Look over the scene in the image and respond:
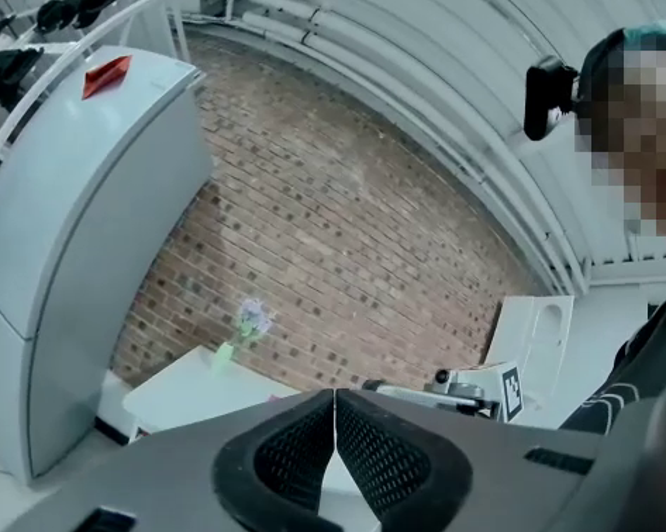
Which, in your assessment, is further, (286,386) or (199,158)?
(286,386)

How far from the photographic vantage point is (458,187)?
1.615 meters

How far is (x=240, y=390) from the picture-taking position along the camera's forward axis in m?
0.711

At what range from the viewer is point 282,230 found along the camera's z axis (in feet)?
3.688

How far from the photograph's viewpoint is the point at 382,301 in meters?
1.243

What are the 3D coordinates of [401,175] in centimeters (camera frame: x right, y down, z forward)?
(48.3, -64.9, 143.0)

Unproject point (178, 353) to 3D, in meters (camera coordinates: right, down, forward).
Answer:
(-0.780, 0.426, 0.877)

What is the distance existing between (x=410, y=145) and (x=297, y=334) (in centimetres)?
157.8

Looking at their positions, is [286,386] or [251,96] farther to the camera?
[251,96]

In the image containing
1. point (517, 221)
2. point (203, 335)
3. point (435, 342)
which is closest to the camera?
point (203, 335)

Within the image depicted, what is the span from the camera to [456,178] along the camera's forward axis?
1.631 m

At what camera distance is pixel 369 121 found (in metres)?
1.425

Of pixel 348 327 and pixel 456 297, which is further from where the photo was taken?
pixel 456 297

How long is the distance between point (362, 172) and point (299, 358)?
118.7 cm

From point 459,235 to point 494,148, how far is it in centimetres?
69.6

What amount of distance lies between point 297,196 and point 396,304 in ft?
2.847

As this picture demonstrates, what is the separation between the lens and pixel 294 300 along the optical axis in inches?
42.99

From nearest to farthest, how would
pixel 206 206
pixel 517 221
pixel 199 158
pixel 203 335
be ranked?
pixel 199 158 < pixel 203 335 < pixel 206 206 < pixel 517 221

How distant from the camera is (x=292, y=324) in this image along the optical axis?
42.07 inches

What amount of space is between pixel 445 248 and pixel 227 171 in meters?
1.508

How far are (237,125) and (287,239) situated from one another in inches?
31.32

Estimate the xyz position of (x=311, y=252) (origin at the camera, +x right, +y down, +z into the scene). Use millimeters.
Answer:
(-114, -74, 1155)

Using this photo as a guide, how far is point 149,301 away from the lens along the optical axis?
870 mm
